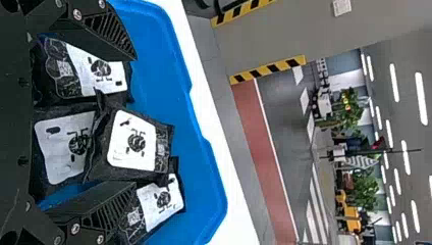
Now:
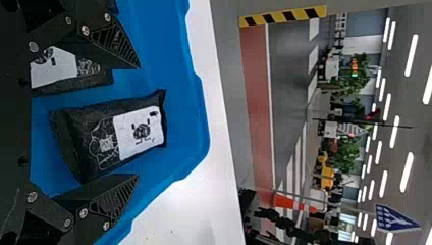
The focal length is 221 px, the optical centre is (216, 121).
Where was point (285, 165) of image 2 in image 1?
[304, 212]
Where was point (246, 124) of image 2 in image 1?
[254, 174]
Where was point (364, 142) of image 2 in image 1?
[379, 173]
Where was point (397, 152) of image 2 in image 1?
[417, 177]
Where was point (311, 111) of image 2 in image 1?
[316, 150]
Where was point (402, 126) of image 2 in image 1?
[411, 149]
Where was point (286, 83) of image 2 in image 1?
[285, 127]
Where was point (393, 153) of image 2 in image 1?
[413, 179]
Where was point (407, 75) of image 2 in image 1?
[397, 100]
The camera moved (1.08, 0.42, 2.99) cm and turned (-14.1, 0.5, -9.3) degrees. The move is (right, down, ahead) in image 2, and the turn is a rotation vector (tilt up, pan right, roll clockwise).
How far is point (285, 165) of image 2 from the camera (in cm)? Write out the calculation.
Same point in image 1: (304, 212)
Lens distortion: small
With the camera's turn undone = (304, 212) rotated by (14.1, -0.5, 9.3) degrees = (285, 165)
Shift in x = 285 - 285 = 0 px, too small to triangulate
Depth by eye ~ 471.9 cm
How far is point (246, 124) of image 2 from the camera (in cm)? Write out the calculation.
Same point in image 1: (254, 174)
Lens distortion: small
With the camera's turn undone = (254, 174) rotated by (14.1, -0.5, 9.3) degrees = (246, 124)
Shift in x = 246 - 246 = 0 px, too small to triangulate
Depth by eye ~ 261.8 cm
